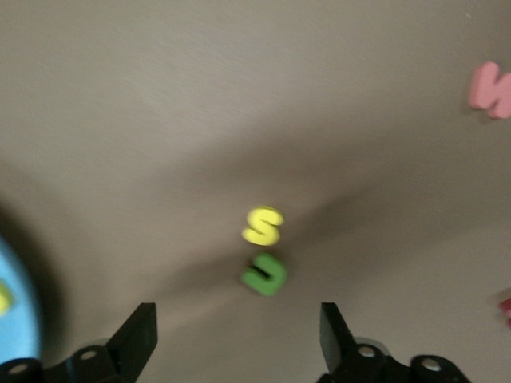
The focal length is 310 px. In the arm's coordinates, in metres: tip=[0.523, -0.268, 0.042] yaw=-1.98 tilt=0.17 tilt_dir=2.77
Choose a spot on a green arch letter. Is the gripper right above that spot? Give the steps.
Green arch letter: pixel (265, 274)
Going straight down, the gripper lands at: (242, 267)
Offset right in the image ≈ 0.015 m
Offset up in the image ≈ -0.004 m
Image right, in the arm's axes = (cos(yaw), sin(yaw)) = (cos(-1.98), sin(-1.98)) = (-0.398, -0.917)
Image up, in the arm's axes = (-sin(yaw), cos(yaw)) = (0.917, -0.398)
Move = offset right × image right + offset up × image up = 0.015 × (-0.398, -0.917) + (-0.004) × (0.917, -0.398) = (-0.010, -0.012) m
Goal = tip + move = (0.523, -0.268) + (-0.010, -0.012) = (0.513, -0.280) m
Distance to move = √((-0.010)² + (-0.012)²) = 0.016 m
Lined up (within 0.02 m)? 0.016 < 0.02, so yes
